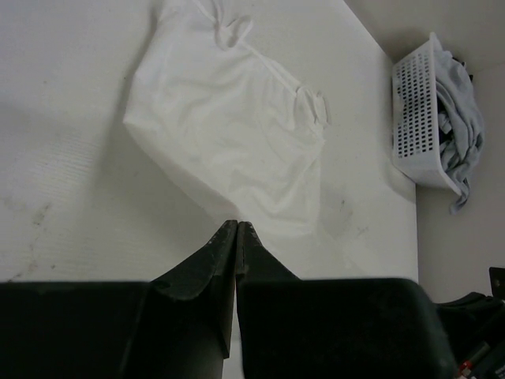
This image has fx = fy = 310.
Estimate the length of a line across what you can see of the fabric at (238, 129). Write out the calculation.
Physical size ~ 32.8 cm
Opposite edges: (153, 37), (318, 215)
Size in pixels = sqrt((318 - 153)**2 + (215 - 37)**2) = 243 px
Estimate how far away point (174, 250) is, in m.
0.30
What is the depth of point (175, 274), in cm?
8.3
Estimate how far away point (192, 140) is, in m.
0.33
